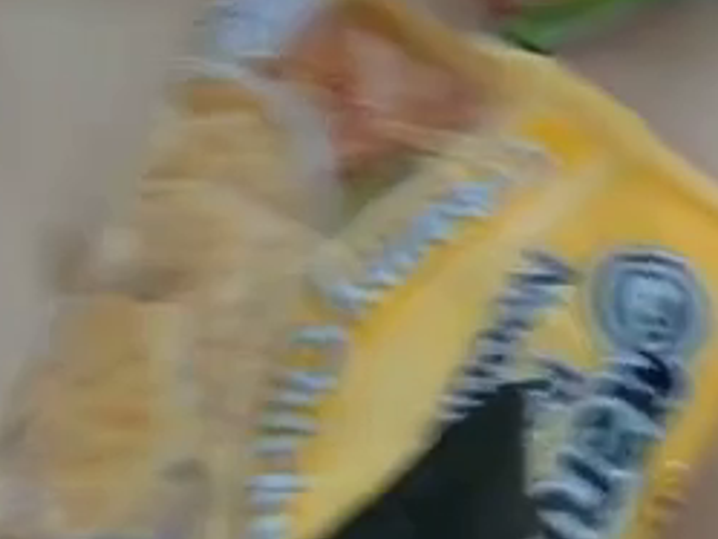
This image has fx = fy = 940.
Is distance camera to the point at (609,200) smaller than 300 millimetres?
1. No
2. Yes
2. Yes
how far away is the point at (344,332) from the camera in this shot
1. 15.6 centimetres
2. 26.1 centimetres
1. 15.6 centimetres
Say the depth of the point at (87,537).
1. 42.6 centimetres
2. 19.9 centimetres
2. 19.9 centimetres
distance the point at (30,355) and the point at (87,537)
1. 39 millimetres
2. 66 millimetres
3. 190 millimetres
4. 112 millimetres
1. 39 millimetres
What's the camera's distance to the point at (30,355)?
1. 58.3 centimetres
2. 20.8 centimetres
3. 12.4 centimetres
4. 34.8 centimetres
2. 20.8 centimetres
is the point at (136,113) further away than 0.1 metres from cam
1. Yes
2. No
1. Yes
